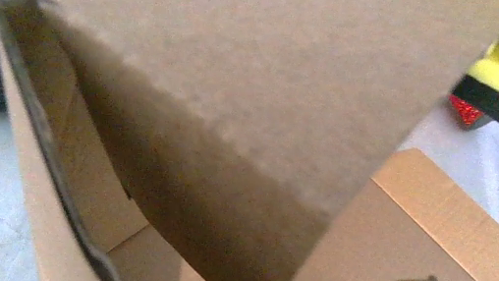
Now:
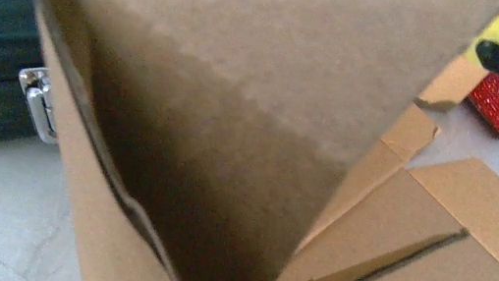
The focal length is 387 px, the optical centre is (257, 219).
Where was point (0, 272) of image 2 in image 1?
out of view
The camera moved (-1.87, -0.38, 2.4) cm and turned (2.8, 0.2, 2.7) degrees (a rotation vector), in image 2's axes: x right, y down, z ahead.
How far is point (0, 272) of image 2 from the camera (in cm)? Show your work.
Same point in image 1: out of view, so can't triangulate
Depth by eye ~ 15.9 cm
